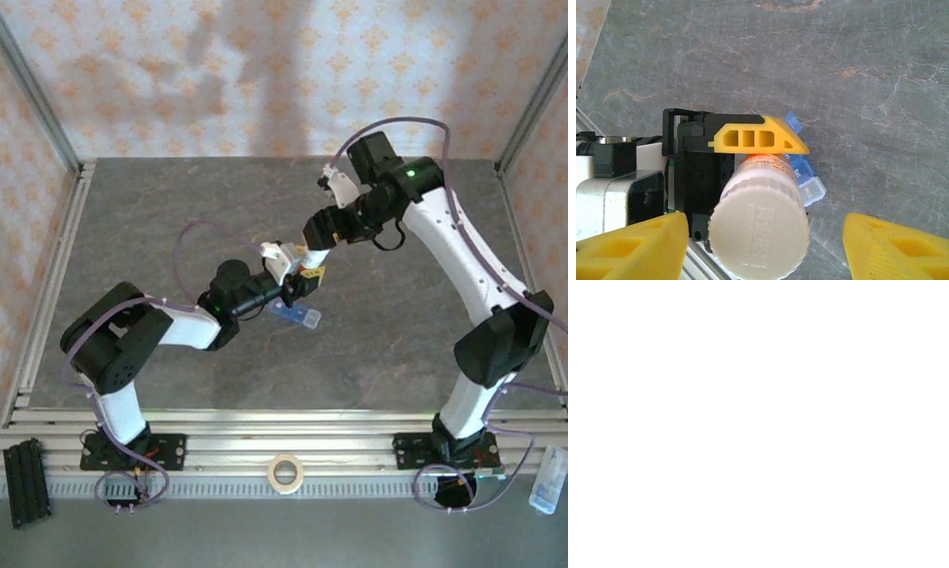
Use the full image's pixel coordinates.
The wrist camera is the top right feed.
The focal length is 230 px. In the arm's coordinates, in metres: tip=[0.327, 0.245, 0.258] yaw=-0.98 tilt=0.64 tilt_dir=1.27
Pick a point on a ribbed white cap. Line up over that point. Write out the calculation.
Ribbed white cap: at (759, 230)
Spot straight below the gripper: (765, 223)
Gap right in the image ~ 0.003 m
Gap up in the image ~ 0.002 m
Image right, in the arm's axes = (cos(yaw), sin(yaw)) = (cos(-0.98), sin(-0.98)) = (0.557, -0.830)
Image up, in the arm's axes = (-sin(yaw), cos(yaw)) = (0.830, 0.557)
Move = gap right * image right + gap up * image up = 0.003 * (0.557, -0.830) + 0.002 * (0.830, 0.557) = (0.003, -0.001) m
New position = tip + move = (0.327, 0.245) + (0.003, -0.001) = (0.330, 0.244) m
Length of the move = sqrt(0.003**2 + (-0.001)**2) = 0.003 m
Already lined up (within 0.02 m)? 0.003 < 0.02, so yes
